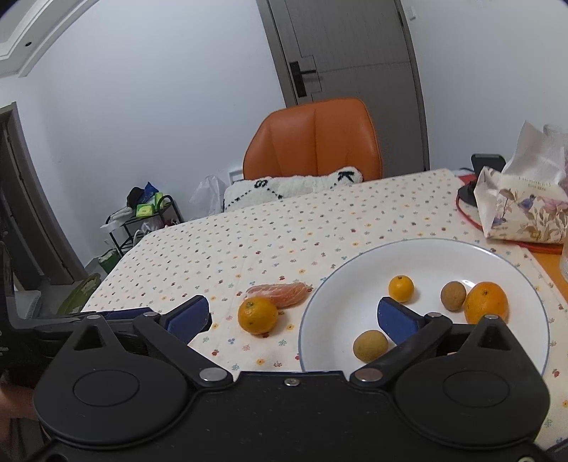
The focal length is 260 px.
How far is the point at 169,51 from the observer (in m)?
1.33

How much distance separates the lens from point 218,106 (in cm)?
154.2

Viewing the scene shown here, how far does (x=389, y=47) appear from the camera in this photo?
127.3cm

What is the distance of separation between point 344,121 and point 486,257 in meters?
0.61

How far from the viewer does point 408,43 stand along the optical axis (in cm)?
123.1

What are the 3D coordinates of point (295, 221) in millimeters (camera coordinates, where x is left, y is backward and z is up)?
(-5, -445, 22)

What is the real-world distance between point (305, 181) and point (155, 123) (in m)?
1.46

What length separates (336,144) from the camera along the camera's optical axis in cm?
74.9

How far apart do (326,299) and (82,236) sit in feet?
9.61

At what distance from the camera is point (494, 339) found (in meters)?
0.07

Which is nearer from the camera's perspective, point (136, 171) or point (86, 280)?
point (136, 171)

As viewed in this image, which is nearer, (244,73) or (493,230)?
(493,230)

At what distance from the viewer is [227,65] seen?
140.1cm

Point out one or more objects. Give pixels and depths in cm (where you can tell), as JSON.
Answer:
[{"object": "white plate", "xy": [426, 256], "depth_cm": 24.5}, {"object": "patterned tissue pack", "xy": [525, 209]}, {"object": "orange", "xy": [258, 315], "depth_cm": 24.2}, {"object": "peeled citrus segment", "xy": [280, 294], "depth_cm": 27.3}]

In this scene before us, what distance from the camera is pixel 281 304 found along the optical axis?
0.27m

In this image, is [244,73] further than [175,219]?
No

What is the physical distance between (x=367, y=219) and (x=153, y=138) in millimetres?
1821

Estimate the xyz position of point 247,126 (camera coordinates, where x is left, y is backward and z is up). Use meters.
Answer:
(0.294, -1.614, 0.708)
